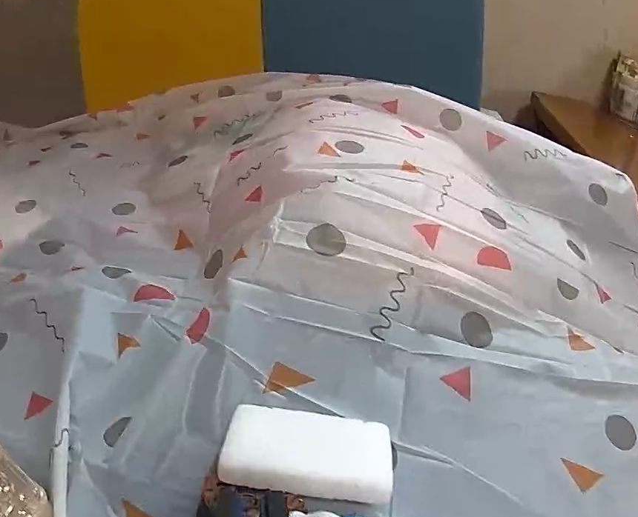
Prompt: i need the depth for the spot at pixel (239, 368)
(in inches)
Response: about 11.8 inches

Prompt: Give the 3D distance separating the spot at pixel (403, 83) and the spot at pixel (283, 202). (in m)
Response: about 0.487 meters

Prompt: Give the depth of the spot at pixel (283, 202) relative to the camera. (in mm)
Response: about 393 millimeters

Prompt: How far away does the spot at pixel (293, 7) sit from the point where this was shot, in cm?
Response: about 72.1 centimeters

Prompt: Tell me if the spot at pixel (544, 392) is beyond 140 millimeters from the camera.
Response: yes

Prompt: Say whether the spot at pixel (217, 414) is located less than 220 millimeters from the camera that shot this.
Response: no

